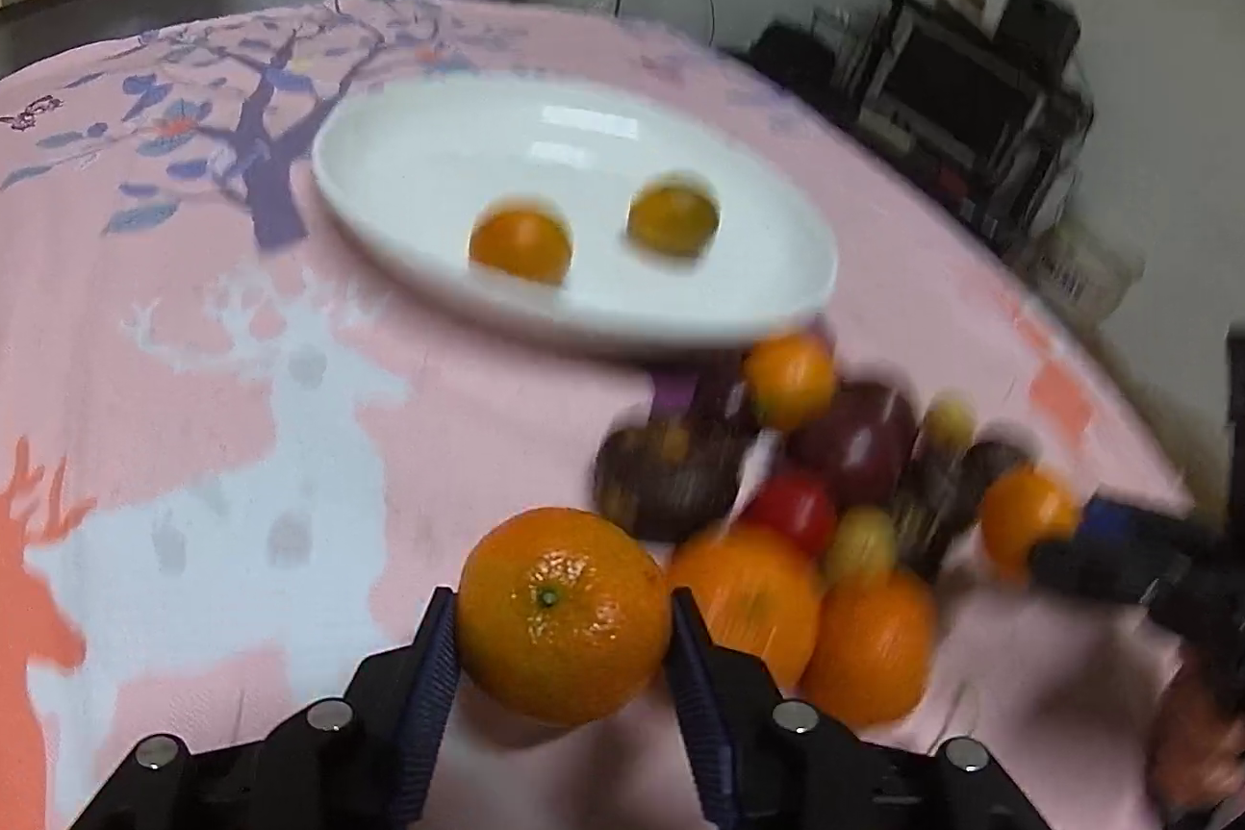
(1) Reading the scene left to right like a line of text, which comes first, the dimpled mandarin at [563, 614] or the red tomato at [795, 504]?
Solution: the dimpled mandarin
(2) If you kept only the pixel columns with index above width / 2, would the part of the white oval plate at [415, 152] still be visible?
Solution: no
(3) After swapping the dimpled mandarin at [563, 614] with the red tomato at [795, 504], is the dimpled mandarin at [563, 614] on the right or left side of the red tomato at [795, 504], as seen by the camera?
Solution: right
